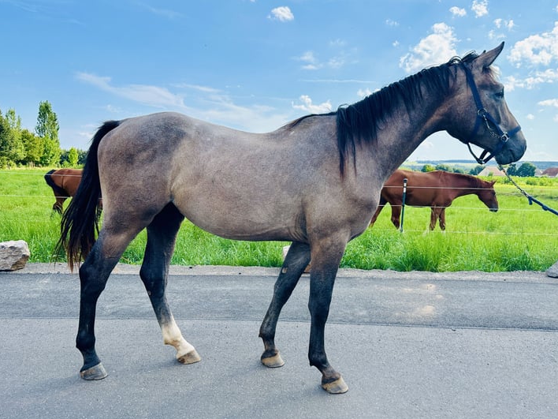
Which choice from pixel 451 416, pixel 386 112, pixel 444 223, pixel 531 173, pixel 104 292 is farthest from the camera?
pixel 444 223

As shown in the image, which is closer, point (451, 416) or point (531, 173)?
point (451, 416)

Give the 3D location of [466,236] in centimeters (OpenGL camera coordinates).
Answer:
(321, -46, -684)

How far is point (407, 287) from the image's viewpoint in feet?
15.4

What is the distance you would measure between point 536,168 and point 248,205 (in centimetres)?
442

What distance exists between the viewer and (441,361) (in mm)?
2842

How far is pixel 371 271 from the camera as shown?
5379mm

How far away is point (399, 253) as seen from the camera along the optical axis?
228 inches

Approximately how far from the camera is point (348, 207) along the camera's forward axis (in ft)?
7.94

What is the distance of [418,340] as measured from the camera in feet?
10.5

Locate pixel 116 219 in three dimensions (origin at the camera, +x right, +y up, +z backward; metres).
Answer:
(-1.05, -0.07, -2.56)

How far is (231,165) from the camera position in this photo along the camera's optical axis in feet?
8.14

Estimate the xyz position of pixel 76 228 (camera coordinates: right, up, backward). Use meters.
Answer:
(-1.47, -0.14, -2.87)

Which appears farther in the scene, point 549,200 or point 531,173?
point 549,200

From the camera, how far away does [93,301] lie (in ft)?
8.51

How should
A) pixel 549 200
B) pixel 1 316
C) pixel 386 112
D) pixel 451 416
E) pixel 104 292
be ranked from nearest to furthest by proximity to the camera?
pixel 451 416
pixel 386 112
pixel 1 316
pixel 104 292
pixel 549 200

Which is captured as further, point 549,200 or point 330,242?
point 549,200

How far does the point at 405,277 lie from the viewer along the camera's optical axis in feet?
16.9

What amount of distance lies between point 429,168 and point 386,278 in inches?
396

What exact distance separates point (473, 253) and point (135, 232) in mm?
5144

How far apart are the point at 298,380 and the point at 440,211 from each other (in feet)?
28.1

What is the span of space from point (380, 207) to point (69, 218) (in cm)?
904

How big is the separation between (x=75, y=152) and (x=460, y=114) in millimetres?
64970
